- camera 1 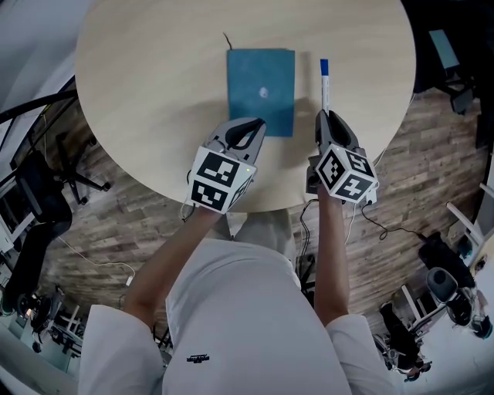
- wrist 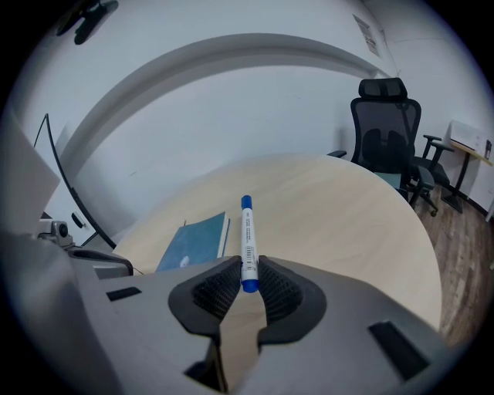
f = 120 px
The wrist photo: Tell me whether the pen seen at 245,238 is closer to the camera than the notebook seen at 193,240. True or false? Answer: true
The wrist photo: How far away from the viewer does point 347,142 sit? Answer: ~94.7 centimeters
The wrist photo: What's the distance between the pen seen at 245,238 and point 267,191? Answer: ~20.1 centimeters
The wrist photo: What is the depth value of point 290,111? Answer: ~71.7 centimeters
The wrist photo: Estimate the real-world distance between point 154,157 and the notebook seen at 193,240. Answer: ~74.2 centimeters
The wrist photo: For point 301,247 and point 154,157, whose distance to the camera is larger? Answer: point 154,157
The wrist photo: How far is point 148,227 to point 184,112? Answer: ~67.0 centimeters
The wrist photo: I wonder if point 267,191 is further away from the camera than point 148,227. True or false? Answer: false
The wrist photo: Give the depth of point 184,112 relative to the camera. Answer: ~57.0 centimeters
